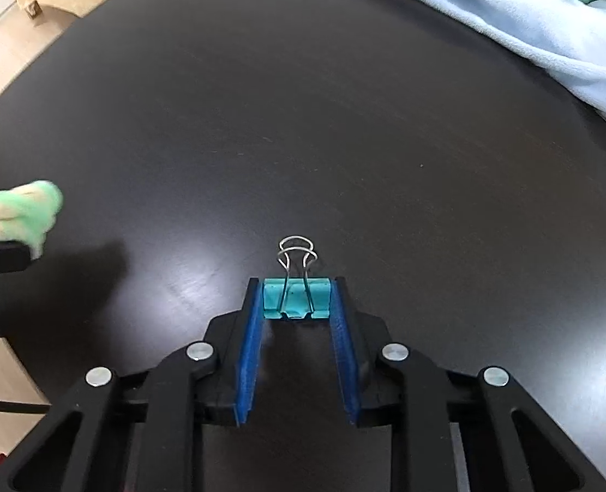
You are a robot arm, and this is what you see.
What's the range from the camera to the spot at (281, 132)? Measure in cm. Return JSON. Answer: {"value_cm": 17.4}
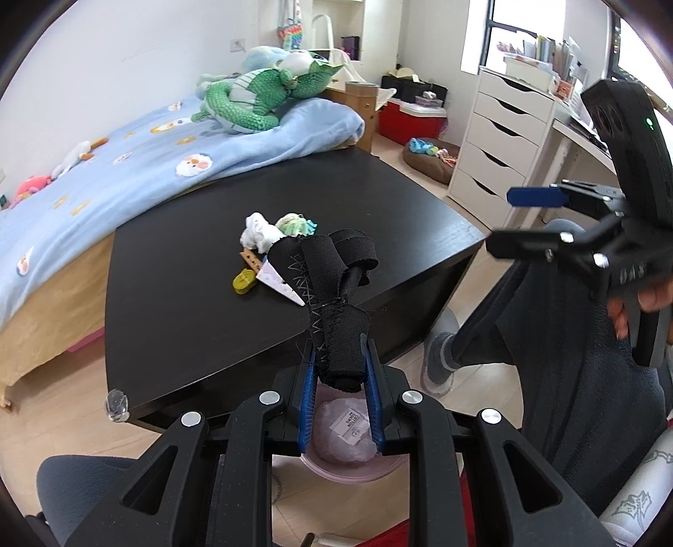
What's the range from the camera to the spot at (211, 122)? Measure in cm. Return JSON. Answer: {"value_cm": 71.7}
